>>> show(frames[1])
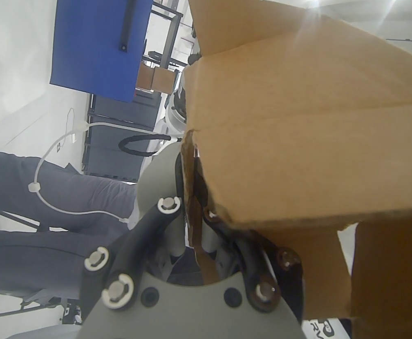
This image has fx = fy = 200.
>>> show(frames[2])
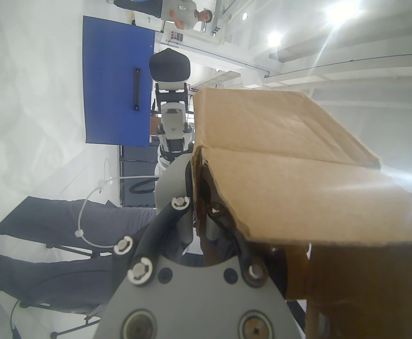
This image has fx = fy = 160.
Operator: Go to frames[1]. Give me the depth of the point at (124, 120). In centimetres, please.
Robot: 412.0 centimeters.
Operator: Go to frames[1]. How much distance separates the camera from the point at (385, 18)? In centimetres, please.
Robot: 363.8 centimeters.
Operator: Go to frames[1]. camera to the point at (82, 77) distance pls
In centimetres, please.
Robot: 47.4 centimeters.
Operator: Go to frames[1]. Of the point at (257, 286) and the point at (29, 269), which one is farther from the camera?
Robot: The point at (29, 269).
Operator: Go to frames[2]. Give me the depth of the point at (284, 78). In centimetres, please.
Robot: 490.4 centimeters.
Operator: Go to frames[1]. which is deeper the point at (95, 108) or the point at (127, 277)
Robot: The point at (95, 108).
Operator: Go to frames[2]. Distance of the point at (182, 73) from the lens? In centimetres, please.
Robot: 22.5 centimeters.
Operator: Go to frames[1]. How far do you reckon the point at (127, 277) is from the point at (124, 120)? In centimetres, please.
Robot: 455.7 centimeters.
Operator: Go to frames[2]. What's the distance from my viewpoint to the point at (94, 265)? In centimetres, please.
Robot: 52.9 centimeters.
